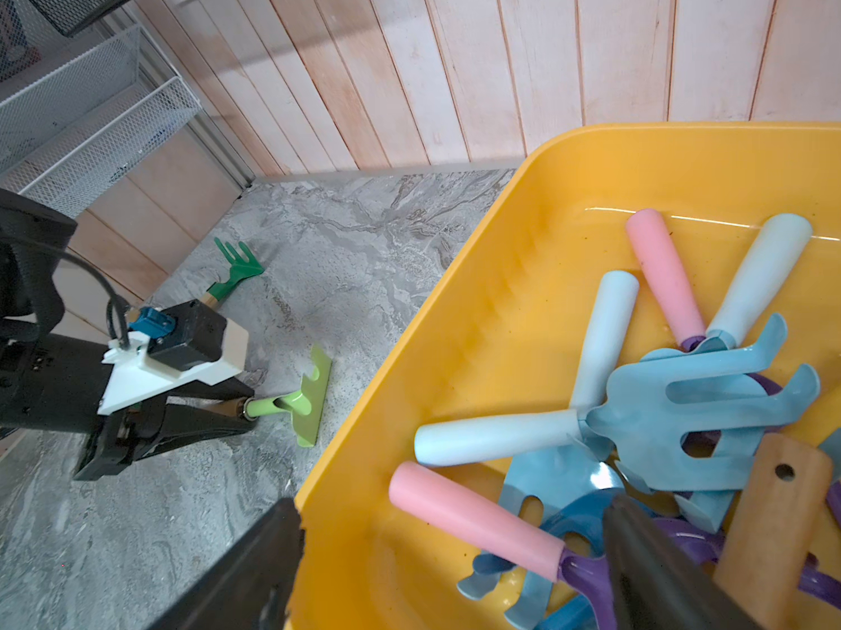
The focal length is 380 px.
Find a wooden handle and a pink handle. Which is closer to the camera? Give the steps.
Wooden handle: pixel (760, 565), depth ≈ 14.3 cm
Pink handle: pixel (426, 495), depth ≈ 21.4 cm
Comparison: 14.3 < 21.4
Answer: wooden handle
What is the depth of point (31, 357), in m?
0.224
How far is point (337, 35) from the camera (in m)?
0.475
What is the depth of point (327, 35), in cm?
48.1
